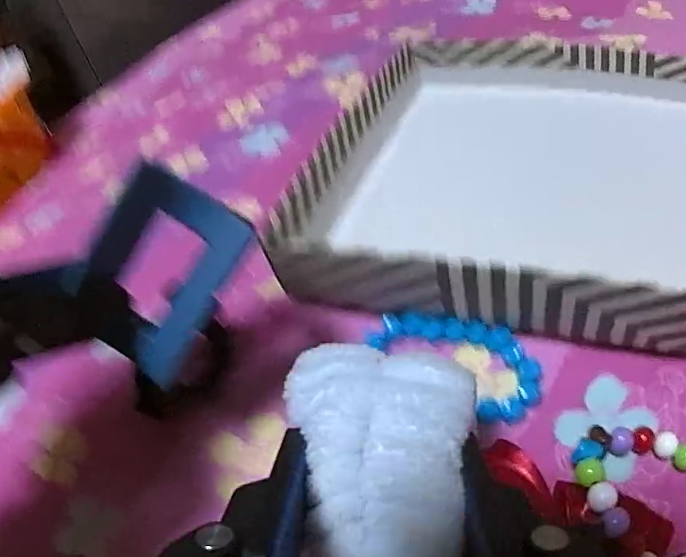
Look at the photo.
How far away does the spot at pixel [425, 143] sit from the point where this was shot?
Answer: I'd say 29.5 centimeters.
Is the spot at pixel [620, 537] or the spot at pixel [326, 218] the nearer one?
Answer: That would be the spot at pixel [620, 537].
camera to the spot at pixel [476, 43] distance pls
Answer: 31.1 centimeters from the camera.
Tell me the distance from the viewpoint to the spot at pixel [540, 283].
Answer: Approximately 15.7 centimeters.
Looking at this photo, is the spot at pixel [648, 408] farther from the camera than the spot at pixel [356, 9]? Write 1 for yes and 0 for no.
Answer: 0
